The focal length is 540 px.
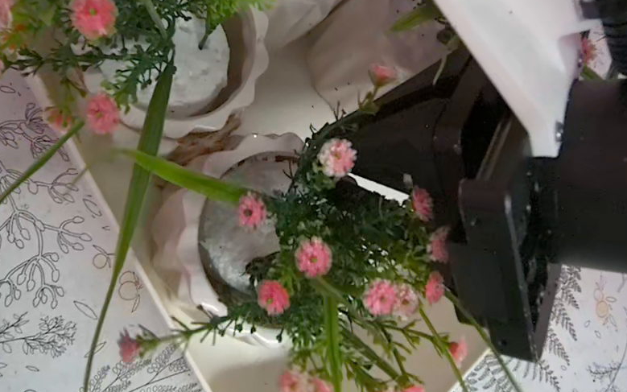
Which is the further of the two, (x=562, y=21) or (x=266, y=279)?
(x=266, y=279)

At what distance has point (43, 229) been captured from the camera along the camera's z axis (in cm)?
26.4

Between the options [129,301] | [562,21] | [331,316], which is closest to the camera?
[562,21]

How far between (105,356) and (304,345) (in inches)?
5.20

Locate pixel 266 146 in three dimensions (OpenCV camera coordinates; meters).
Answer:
(-0.022, -0.021, 0.236)

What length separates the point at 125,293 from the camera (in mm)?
279

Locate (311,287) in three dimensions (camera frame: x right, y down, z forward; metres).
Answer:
(-0.001, 0.027, 0.180)

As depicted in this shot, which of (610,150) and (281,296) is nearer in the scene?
(610,150)

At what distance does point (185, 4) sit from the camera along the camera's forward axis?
18.3cm

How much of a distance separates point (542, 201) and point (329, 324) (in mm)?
75

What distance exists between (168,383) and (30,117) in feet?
0.471

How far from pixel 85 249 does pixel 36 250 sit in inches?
0.87

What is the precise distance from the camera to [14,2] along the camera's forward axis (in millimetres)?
164

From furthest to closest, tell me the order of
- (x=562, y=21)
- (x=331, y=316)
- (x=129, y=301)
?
(x=129, y=301) > (x=331, y=316) > (x=562, y=21)

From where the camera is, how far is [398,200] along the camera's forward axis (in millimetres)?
194

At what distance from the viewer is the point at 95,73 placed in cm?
18.4

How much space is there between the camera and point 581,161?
16.0cm

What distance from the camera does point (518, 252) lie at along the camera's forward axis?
159 millimetres

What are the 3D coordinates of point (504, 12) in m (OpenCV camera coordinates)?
(0.050, -0.045, 0.138)

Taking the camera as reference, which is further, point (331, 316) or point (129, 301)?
point (129, 301)

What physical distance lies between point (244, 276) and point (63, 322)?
4.40 inches

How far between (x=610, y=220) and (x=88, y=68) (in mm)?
171

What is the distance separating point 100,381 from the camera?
0.893 ft
